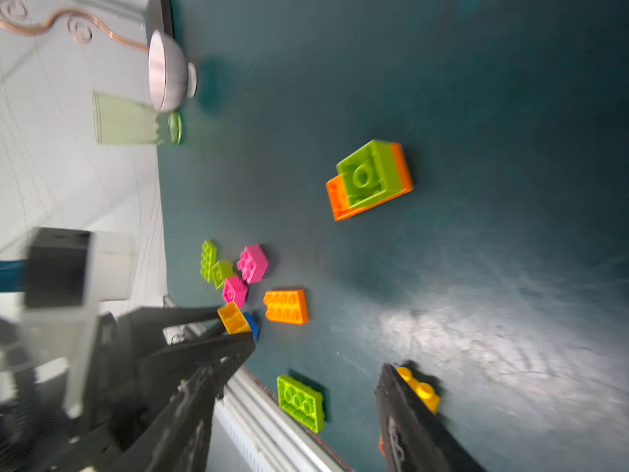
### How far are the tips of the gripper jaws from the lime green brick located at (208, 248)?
39cm

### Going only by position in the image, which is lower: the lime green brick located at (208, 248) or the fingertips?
the fingertips

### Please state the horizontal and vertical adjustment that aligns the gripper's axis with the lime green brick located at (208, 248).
15cm left, 14cm down

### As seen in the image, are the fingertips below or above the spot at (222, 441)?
above

